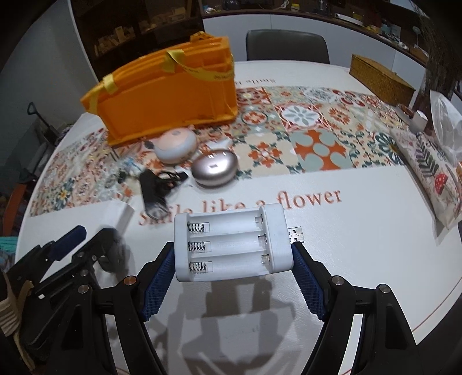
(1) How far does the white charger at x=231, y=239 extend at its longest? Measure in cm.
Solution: 7.3
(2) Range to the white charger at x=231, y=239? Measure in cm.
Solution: 11.4
